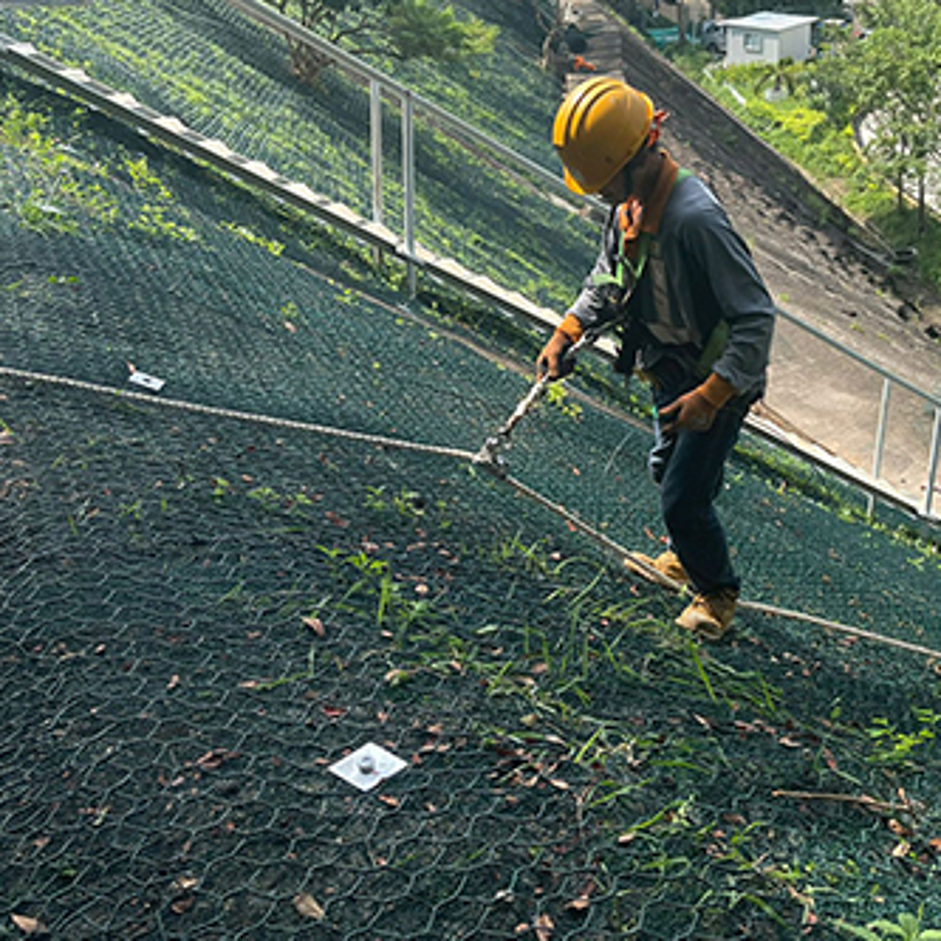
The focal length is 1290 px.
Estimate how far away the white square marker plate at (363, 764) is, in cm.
286.9
